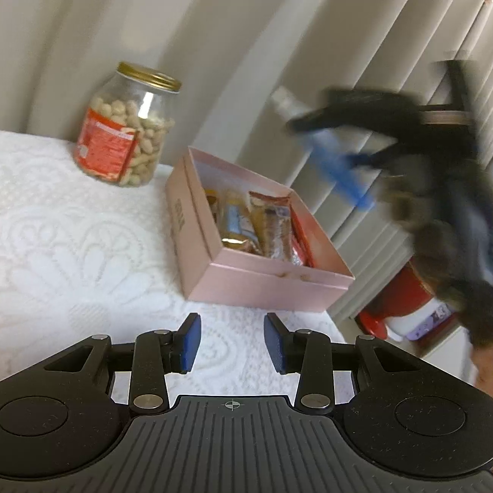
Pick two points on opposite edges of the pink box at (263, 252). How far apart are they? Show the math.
Actual size ≈ 22.7 cm
Edges: (171, 215), (348, 287)
Size in pixels = √((348 − 171)² + (287 − 215)²) = 191 px
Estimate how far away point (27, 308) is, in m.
0.16
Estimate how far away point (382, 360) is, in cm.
7.7
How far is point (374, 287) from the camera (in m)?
1.16
